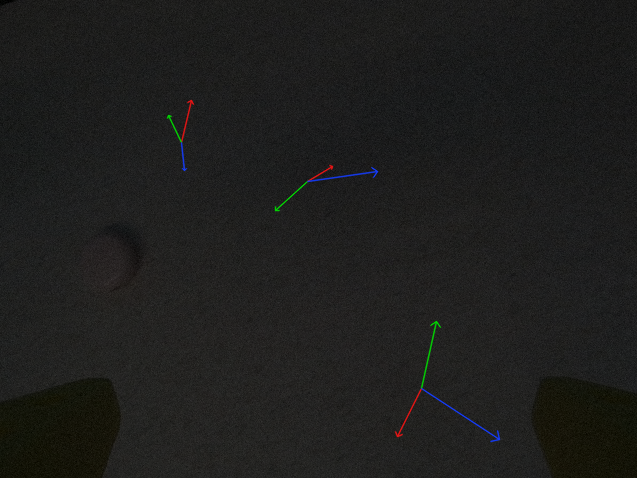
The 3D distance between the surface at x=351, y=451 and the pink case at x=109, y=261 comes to 0.241 meters.
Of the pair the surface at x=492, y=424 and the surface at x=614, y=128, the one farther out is the surface at x=614, y=128.
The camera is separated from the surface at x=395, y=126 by 0.345 meters.
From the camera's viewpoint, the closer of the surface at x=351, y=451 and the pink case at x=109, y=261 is the surface at x=351, y=451.
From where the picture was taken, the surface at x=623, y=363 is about 0.270 meters away.
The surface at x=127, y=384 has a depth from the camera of 0.322 meters.
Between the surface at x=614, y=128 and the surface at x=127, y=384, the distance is 0.420 meters.
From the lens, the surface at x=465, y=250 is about 0.307 meters away.
